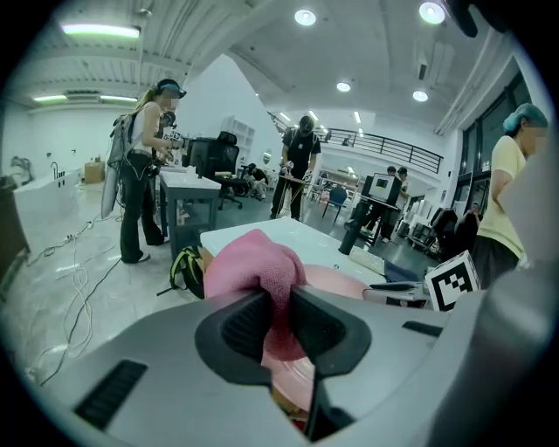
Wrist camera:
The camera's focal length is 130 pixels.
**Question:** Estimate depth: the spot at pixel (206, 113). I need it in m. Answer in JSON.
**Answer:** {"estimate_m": 2.17}

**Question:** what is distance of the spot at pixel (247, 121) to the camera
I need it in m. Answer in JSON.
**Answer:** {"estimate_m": 3.27}

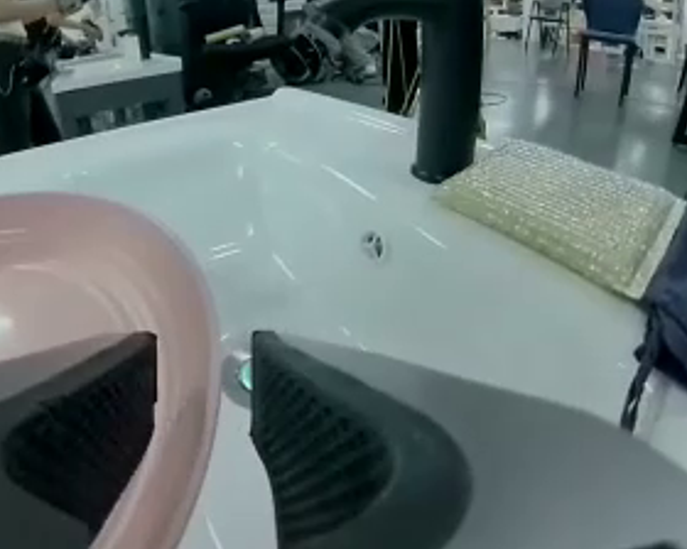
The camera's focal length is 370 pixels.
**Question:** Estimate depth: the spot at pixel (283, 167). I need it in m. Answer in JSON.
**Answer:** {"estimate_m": 0.31}

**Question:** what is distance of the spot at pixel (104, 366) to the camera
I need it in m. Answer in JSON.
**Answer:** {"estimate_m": 0.08}

